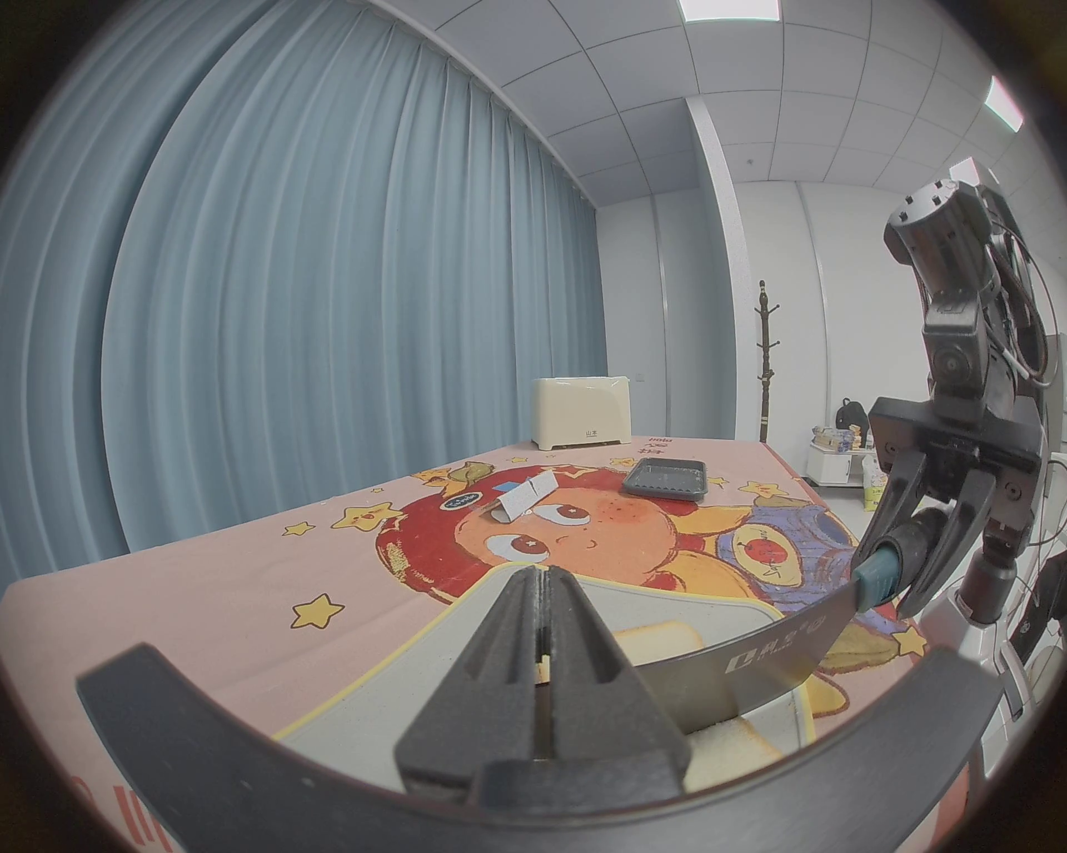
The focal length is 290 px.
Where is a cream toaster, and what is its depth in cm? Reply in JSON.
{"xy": [576, 410], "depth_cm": 64.3}
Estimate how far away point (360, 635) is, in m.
0.132
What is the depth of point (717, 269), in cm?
167.6
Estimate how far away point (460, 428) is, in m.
1.272
